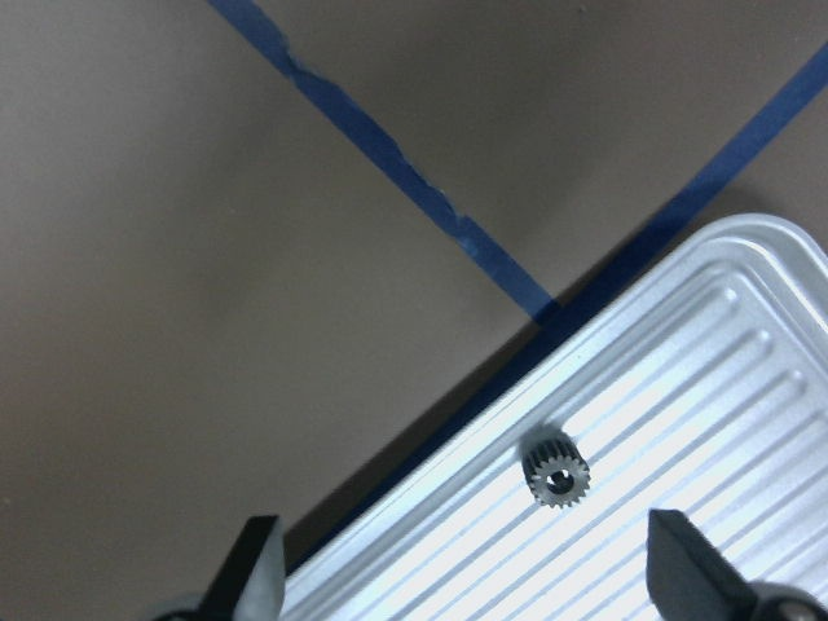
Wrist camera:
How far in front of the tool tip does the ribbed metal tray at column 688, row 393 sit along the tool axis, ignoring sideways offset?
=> 5.6 centimeters
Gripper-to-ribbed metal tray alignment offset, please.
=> right 8.5 centimeters, then up 2.2 centimeters
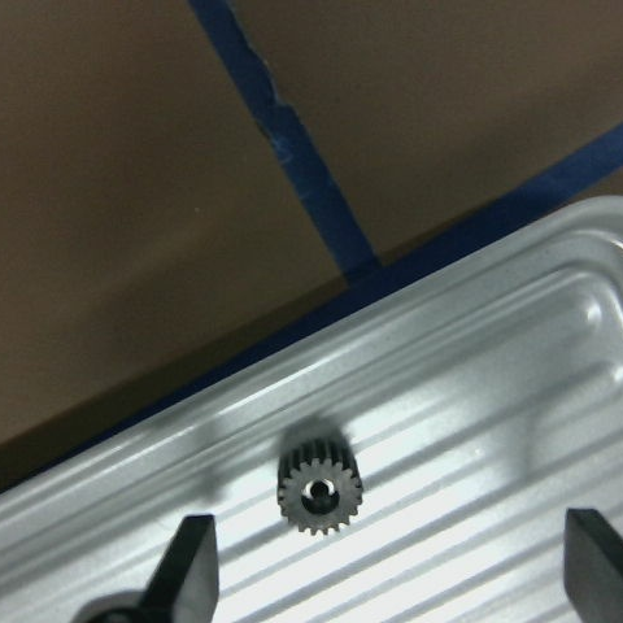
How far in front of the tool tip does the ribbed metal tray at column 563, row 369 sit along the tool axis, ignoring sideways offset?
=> 0.9 centimeters
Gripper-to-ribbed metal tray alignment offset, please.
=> right 4.8 centimeters, then up 4.1 centimeters
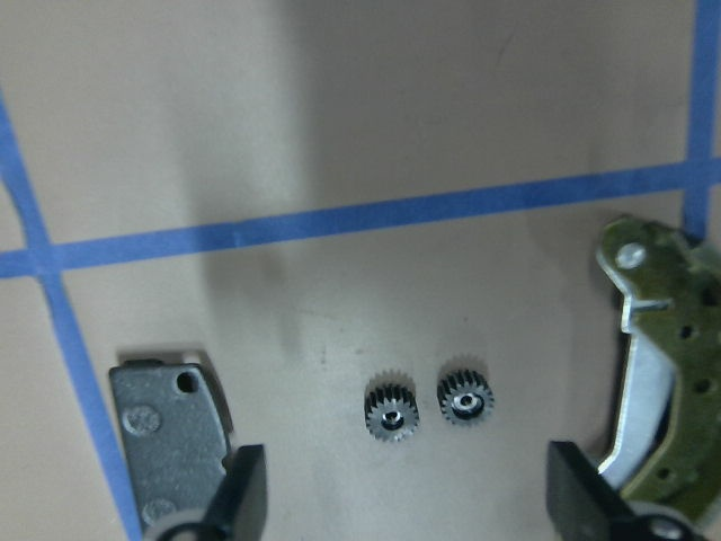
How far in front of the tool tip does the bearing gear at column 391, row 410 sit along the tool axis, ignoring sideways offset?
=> 5.0 centimeters
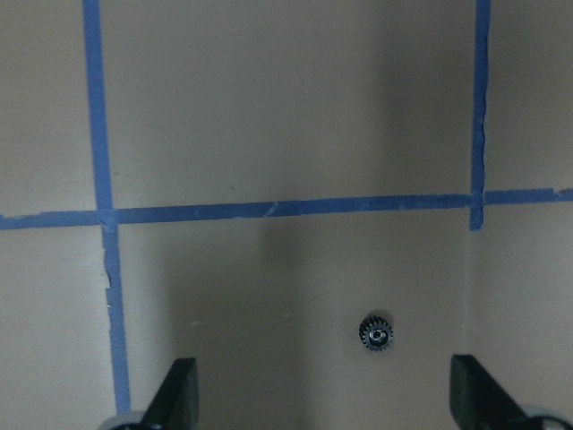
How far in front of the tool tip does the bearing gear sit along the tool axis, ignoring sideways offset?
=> 12.2 centimeters
